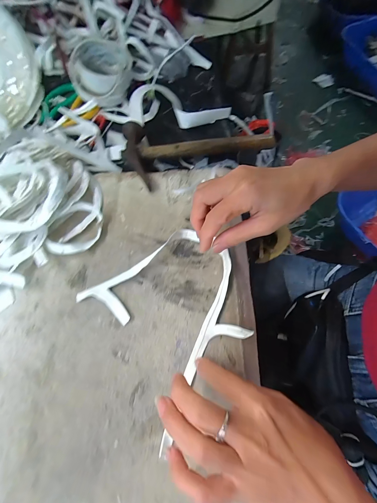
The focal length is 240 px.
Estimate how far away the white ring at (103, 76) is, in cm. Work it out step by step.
Opposite edges: (99, 38), (99, 106)
Physical size ≈ 12.1 cm
Apparent size = 106 − 38 = 68 px
Depth = focal length × physical size / apparent size = 240 × 12.1 / 68 = 42.7 cm
